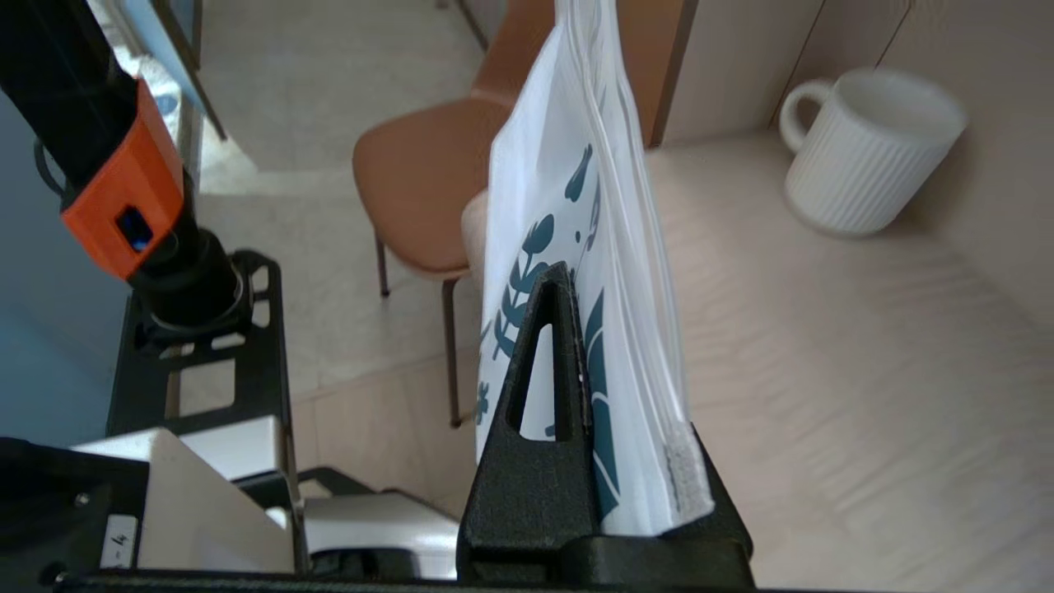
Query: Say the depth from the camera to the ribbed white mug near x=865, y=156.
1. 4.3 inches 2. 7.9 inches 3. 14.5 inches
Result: 3
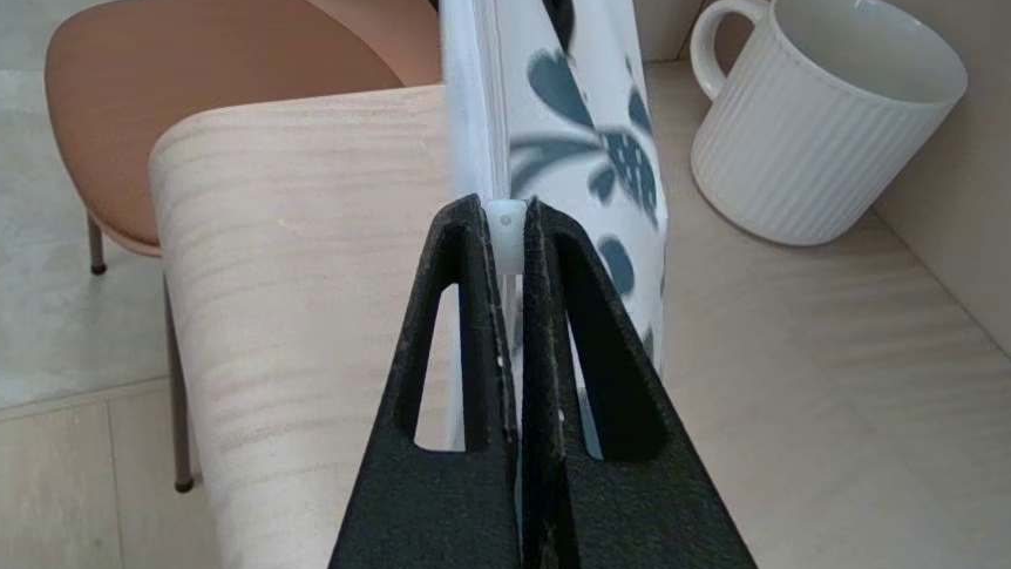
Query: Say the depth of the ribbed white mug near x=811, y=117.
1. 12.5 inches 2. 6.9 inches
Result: 1
